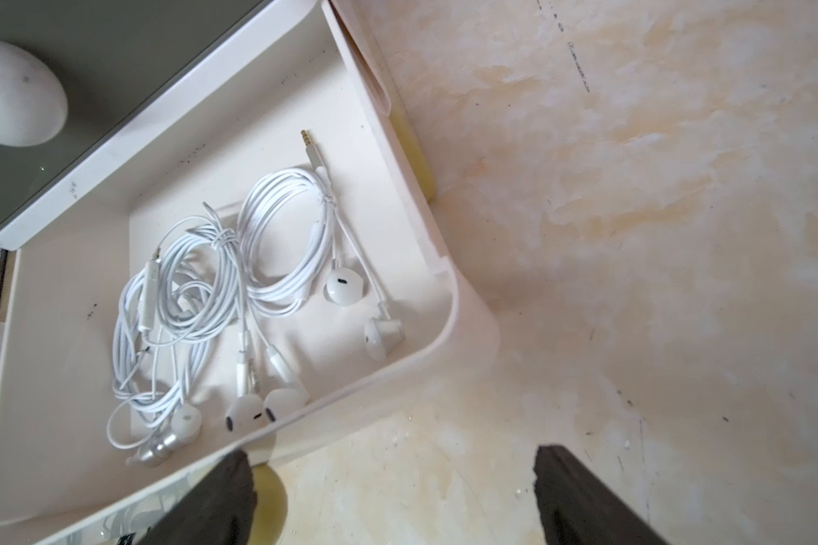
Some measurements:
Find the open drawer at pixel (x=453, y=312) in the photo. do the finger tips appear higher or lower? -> Lower.
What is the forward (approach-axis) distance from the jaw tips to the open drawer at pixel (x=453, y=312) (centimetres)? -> ~0.7 centimetres.
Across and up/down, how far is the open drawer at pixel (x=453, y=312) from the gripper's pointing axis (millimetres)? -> Right 13 millimetres and up 44 millimetres.
